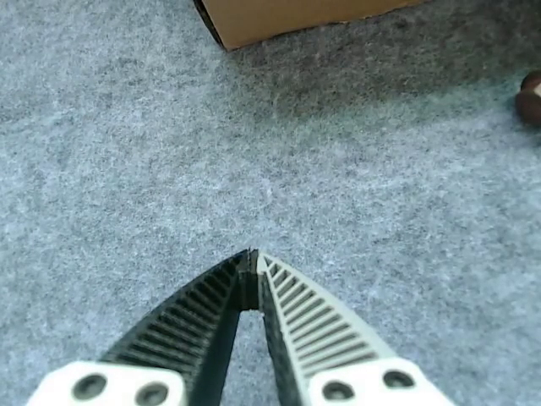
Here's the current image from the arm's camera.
(1) How far does the surface at x=239, y=301 lie from the point of view of this shot?
Solution: 11.3 centimetres
(2) the camera and the surface at x=440, y=343 more than 20 centimetres apart? (Y/N)
Solution: N
(3) Looking at this photo, is the surface at x=258, y=302 or the surface at x=83, y=326 farther from where the picture was taken?
Solution: the surface at x=83, y=326
(4) Depth of the surface at x=516, y=304 from the viewer?
Solution: 12.3 centimetres
(5) need distance the surface at x=258, y=302 to the surface at x=516, y=304
Solution: 8.3 centimetres
(6) Determine whether the surface at x=511, y=129 is located at a distance greater than 7.4 centimetres from the camera. (Y/N)
Solution: Y
